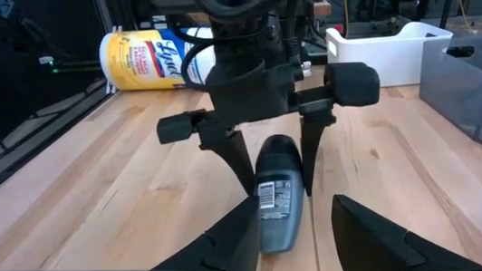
The straight-line distance between the gripper tips and the tube at (x=277, y=194) is 13.3 cm.
